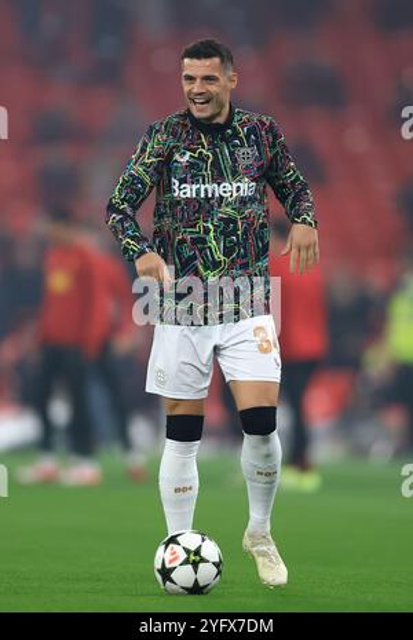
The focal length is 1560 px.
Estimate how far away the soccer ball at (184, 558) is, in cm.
569.5
